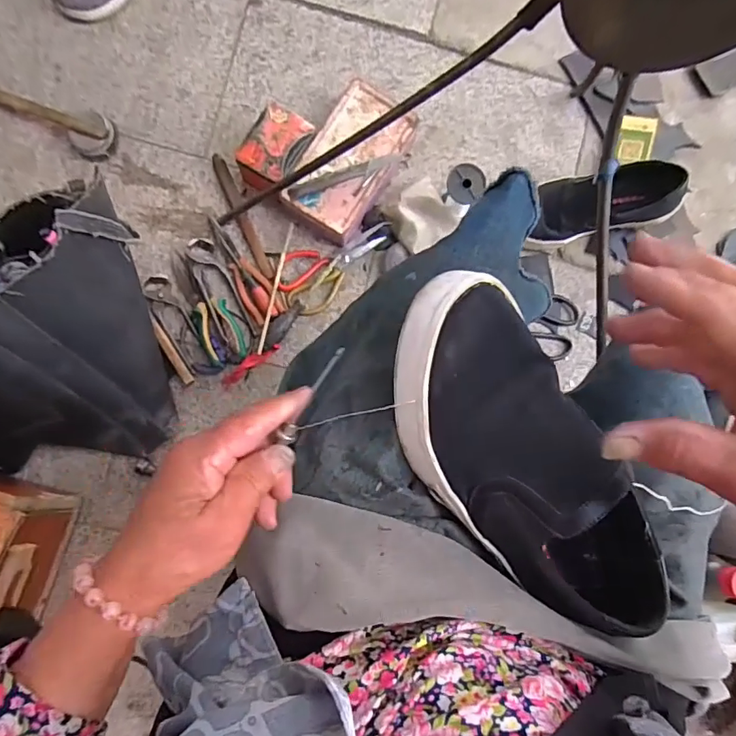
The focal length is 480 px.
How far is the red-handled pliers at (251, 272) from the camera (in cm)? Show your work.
Opposite edges: (213, 218), (272, 319)
Real span across the view ≈ 19.2 cm
Span in pixels = √((272 - 213)² + (319 - 218)²) = 117 px
Depth = focal length × real span / span in pixels = 480 × 19.2 / 117 = 78.8 cm
